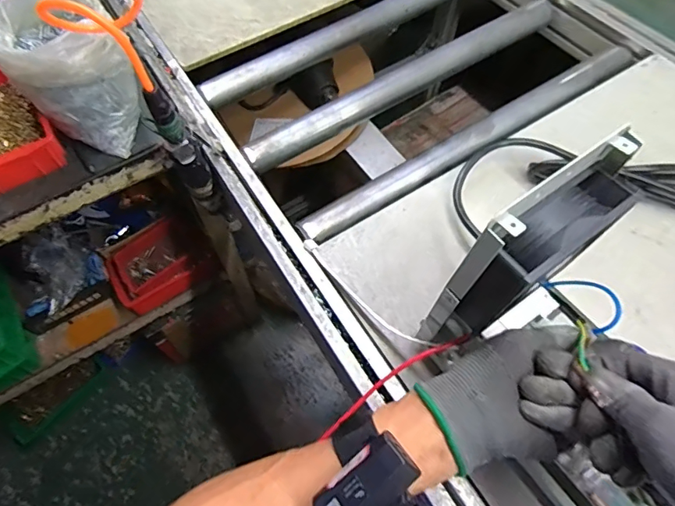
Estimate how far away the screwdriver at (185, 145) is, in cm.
60.1
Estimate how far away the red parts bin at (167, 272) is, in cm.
93.1
